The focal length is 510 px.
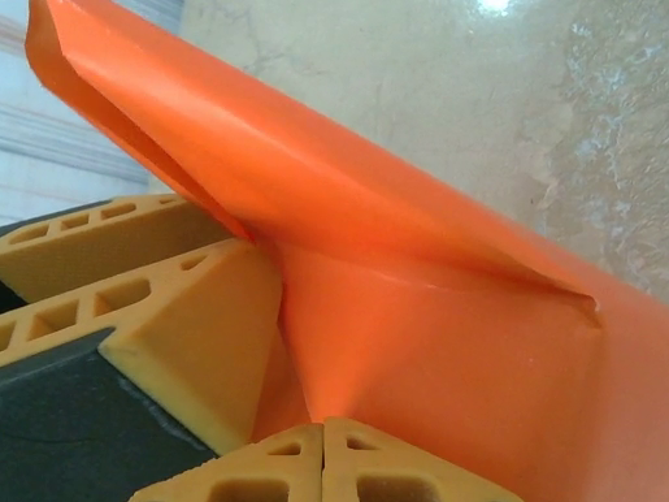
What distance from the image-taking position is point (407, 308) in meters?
0.080

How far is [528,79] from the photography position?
0.255 meters

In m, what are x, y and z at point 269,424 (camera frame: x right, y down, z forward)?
(-0.013, 0.034, 0.099)

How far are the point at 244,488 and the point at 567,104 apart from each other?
229 millimetres

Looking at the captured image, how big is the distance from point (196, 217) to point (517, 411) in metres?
0.098

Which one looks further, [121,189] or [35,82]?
[121,189]

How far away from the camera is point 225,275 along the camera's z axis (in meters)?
0.096

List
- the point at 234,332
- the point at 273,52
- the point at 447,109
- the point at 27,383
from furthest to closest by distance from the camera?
the point at 273,52
the point at 447,109
the point at 234,332
the point at 27,383

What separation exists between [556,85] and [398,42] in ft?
0.390

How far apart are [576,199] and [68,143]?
560 millimetres

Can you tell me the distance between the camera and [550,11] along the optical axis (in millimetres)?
252

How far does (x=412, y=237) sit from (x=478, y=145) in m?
0.213

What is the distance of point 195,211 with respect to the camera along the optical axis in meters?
0.141

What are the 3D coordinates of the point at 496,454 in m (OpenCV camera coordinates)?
(0.025, 0.031, 0.079)

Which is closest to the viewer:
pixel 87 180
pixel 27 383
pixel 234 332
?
pixel 27 383

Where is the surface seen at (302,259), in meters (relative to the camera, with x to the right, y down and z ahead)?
(-0.006, 0.002, 0.094)

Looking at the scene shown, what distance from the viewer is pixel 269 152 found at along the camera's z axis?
7.5 cm

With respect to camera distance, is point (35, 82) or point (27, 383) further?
point (35, 82)

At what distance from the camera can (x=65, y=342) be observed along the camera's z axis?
0.080 m

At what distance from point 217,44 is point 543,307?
1.713ft

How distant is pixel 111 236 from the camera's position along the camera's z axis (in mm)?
135

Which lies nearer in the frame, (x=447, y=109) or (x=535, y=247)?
(x=535, y=247)

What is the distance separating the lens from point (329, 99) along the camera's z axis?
0.372 m
